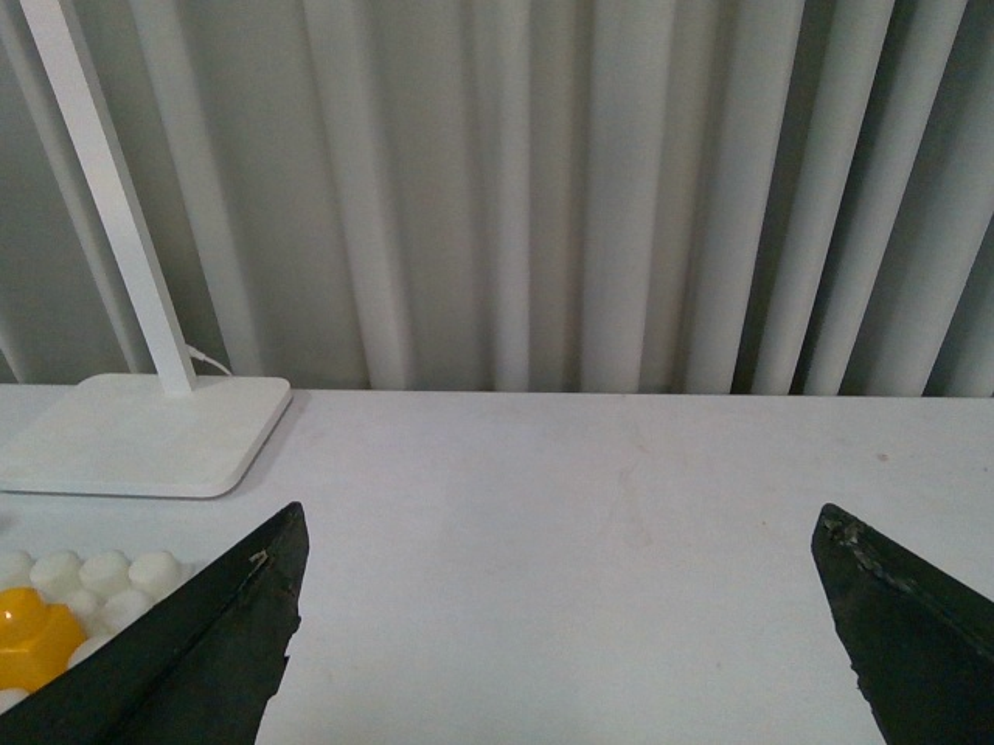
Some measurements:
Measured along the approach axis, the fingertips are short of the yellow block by 0.130 meters.
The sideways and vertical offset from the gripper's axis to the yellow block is 0.244 meters left and 0.202 meters down.
